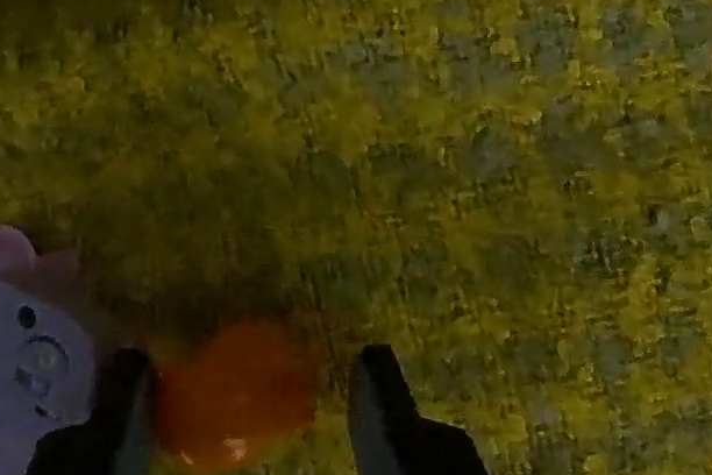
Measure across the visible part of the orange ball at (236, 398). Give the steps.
Real span ≈ 2.5 cm
Edges: (216, 328), (256, 464)
Span in the image = √((256 − 216)² + (464 − 328)²) = 142 px
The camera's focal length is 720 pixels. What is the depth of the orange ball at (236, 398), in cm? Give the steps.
Depth = focal length × real span / span in the image = 720 × 2.5 / 142 = 12.7 cm
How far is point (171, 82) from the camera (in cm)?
13.8
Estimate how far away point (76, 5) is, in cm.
14.3
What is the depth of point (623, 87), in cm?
12.2
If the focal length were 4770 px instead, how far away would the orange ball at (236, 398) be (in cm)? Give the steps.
Depth = focal length × real span / span in the image = 4770 × 2.5 / 142 = 84.0 cm
